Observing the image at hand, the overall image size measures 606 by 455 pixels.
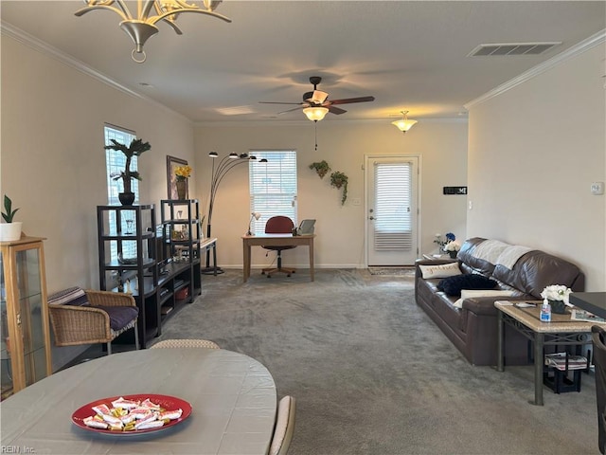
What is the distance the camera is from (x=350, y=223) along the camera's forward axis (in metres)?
7.76

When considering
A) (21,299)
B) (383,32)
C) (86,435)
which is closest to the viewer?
(86,435)

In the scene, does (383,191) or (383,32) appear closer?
(383,32)

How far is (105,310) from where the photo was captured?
11.6 feet

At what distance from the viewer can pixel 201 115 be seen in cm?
683

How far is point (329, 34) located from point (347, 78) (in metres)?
1.37

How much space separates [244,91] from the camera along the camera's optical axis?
5.12 m

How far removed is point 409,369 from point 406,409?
67 cm

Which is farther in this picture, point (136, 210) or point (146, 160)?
point (146, 160)

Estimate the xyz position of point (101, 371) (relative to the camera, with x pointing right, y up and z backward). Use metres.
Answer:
(-0.89, -0.63, -1.86)

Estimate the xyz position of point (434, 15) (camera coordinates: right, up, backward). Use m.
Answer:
(0.90, 1.46, -2.89)

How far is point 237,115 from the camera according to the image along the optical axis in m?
6.83

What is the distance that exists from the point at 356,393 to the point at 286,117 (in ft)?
17.3

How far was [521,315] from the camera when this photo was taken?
9.72ft

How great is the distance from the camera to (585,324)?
9.09 feet

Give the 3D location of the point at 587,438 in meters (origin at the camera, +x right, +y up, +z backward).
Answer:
(1.63, -1.21, -2.41)

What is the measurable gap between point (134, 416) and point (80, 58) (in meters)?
3.47

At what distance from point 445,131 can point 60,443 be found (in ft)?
24.8

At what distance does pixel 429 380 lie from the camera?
3199 millimetres

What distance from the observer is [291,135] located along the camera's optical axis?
25.1 feet

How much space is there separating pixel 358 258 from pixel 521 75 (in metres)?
4.21

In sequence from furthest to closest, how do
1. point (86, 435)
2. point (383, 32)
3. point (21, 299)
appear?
point (383, 32) > point (21, 299) > point (86, 435)
